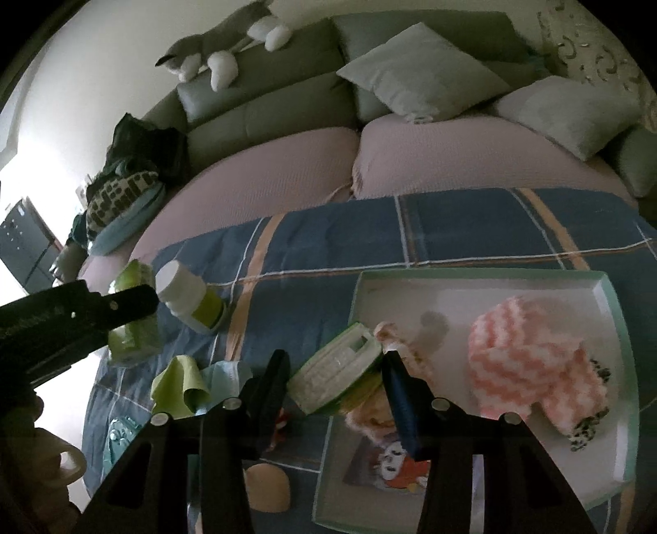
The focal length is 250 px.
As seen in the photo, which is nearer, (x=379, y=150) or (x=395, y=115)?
(x=379, y=150)

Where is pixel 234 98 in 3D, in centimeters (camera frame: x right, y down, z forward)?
(-39.2, -76.8, 74.4)

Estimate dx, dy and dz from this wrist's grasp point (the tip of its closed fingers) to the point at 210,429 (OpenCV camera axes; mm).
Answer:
(-38, 6, -67)

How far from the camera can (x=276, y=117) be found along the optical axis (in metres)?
0.737

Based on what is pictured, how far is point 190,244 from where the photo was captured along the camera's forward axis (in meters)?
0.456

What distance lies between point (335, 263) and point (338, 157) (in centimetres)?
40.7

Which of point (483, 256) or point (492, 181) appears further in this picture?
point (492, 181)

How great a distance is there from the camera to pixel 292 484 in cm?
16.6

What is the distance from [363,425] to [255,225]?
36.7cm

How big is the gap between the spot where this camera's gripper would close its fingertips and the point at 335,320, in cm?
12.3

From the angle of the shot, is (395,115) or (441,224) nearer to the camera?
(441,224)

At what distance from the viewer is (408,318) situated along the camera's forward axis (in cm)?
22.7

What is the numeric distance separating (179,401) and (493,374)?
31.8 cm

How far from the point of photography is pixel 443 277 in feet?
0.740

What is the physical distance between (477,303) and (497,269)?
0.039 m

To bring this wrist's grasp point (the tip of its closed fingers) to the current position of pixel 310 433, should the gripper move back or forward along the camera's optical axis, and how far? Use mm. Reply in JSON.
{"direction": "forward", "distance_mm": 63}

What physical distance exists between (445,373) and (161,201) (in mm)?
1086

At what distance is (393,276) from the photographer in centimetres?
23.8

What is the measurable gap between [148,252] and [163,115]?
0.847m

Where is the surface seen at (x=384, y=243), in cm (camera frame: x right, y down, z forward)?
(6.4, -5.6, 29.8)

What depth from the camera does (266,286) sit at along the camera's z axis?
30.8 cm

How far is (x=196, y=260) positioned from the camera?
40.4 cm

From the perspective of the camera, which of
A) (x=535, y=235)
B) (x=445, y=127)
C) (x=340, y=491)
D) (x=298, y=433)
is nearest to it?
(x=340, y=491)

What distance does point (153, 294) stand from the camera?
0.404 ft

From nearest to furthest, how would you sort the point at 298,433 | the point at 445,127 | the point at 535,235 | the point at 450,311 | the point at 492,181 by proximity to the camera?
the point at 298,433
the point at 450,311
the point at 535,235
the point at 492,181
the point at 445,127

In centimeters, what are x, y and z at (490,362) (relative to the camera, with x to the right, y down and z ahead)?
(11.1, 5.1, 14.6)

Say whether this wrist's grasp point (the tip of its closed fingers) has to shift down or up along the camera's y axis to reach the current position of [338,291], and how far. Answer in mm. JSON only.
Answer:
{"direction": "up", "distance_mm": 35}
